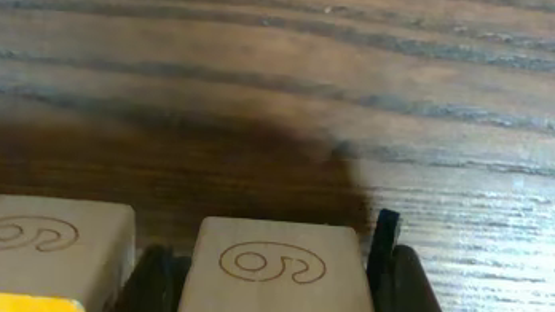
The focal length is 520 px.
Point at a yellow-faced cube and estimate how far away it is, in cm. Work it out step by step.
Location: (275, 311)
Opposite edges: (182, 296), (370, 296)
Apparent size = 370 - 182 = 188 px
Physical size ≈ 2.7 cm
Depth = focal length · physical size / apparent size = 520 · 2.7 / 188 = 7.5 cm
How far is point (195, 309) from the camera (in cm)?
7.0
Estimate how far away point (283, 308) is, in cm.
7.1
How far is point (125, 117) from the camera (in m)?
0.099
